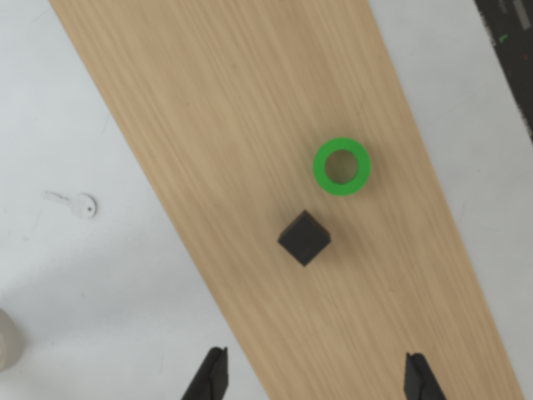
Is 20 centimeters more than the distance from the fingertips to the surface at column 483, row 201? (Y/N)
N

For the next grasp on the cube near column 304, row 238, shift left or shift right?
Left

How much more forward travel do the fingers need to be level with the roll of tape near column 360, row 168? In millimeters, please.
211 millimeters

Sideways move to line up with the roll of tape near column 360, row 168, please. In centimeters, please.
Right by 3.8 centimeters

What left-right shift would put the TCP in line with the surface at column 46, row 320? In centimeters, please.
Left by 29.2 centimeters

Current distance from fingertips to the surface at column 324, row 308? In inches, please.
9.5 inches

